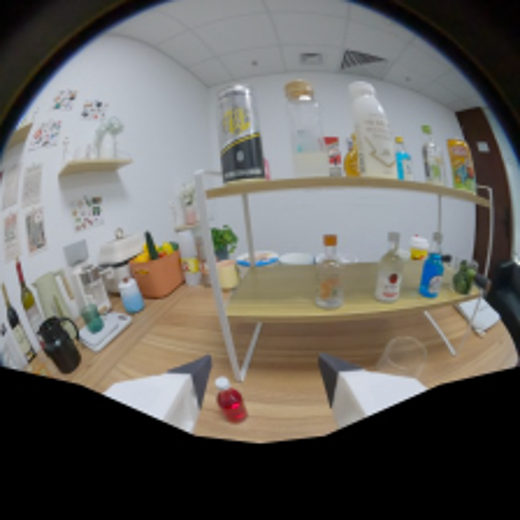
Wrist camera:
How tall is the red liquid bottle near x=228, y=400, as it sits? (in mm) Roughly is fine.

100 millimetres

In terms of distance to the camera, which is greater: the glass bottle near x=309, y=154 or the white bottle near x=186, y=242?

the white bottle

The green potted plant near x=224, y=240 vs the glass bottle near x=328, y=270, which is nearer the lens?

the glass bottle

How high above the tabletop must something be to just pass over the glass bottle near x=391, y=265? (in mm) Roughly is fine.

246 millimetres

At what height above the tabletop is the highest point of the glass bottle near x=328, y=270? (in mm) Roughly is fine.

251 millimetres

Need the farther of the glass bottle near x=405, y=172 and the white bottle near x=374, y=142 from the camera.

the glass bottle

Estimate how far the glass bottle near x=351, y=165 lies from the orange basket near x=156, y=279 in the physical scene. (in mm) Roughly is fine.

683 millimetres

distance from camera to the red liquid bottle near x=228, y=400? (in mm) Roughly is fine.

225 millimetres

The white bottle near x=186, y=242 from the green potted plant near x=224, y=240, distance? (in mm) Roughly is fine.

741 millimetres

